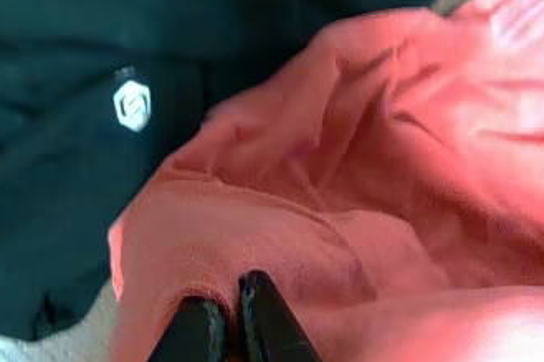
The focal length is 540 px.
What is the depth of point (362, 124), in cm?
28.1
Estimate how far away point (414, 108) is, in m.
0.287
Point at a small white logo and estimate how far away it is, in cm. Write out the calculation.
Position in the image: (133, 100)
Opposite edges: (133, 81), (133, 129)
Span in the image = 129 - 81 = 48 px
Actual span ~ 2.1 cm
Distance from the camera = focal length * actual span / span in the image = 540 * 2.1 / 48 = 23.6 cm
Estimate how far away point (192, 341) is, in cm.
6.7
